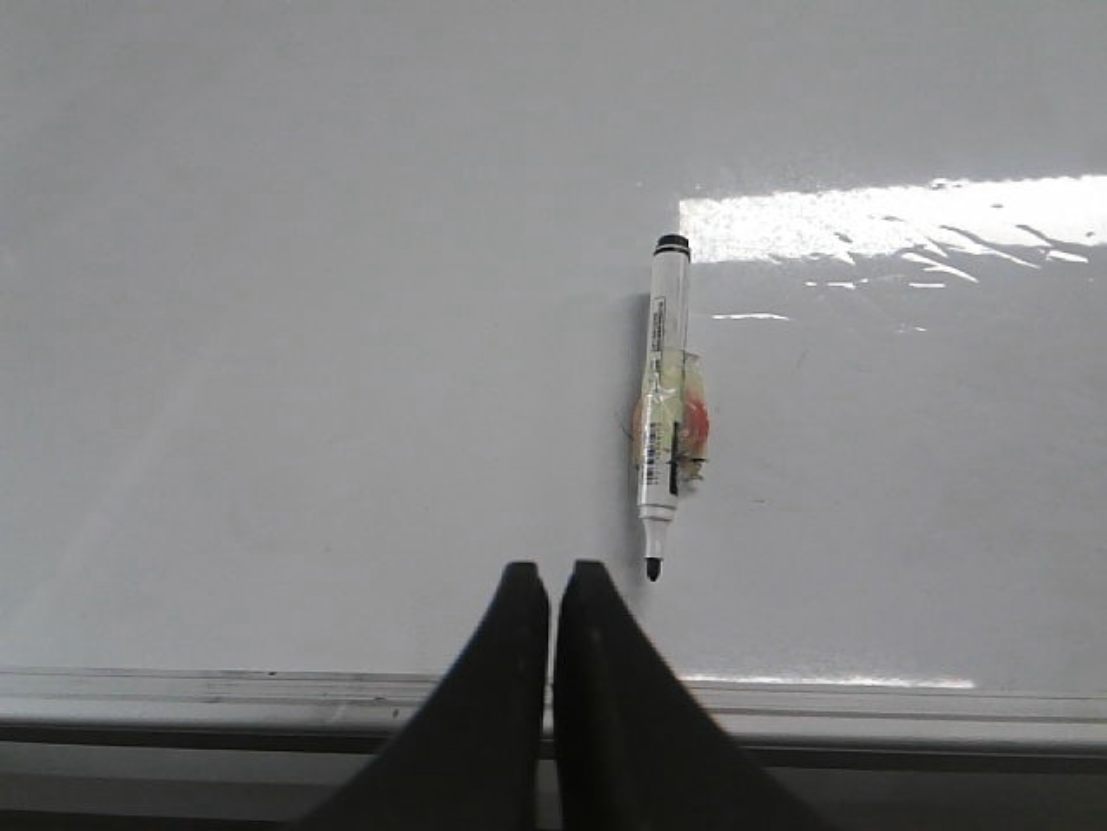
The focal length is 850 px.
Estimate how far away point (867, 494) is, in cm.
33.4
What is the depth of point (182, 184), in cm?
40.3
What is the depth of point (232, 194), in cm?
40.0
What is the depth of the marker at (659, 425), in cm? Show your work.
Physical size ≈ 14.1 cm
Opposite edges: (650, 580), (672, 235)
Size in the image = √((672 − 650)² + (580 − 235)²) = 346 px
Depth = focal length × physical size ÷ size in the image = 850 × 14.1 ÷ 346 = 34.6 cm
